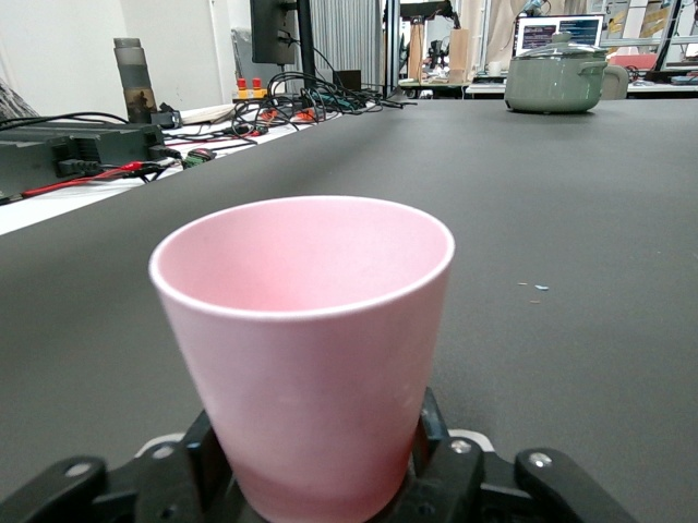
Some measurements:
depth from camera for the pink cup at <311, 339>
Answer in a sentence. The camera is 80 mm from the pink cup at <311, 339>.
depth from camera for the spot at pixel <656, 340>
Answer in a sentence. The camera is 200 mm from the spot at pixel <656, 340>.
depth from camera for the spot at pixel <669, 232>
Answer in a sentence. The camera is 326 mm from the spot at pixel <669, 232>.
depth from camera for the spot at pixel <191, 94>
Answer in a sentence. The camera is 2586 mm from the spot at pixel <191, 94>.
depth from camera for the spot at pixel <255, 308>
Answer in a sentence. The camera is 137 mm from the spot at pixel <255, 308>.
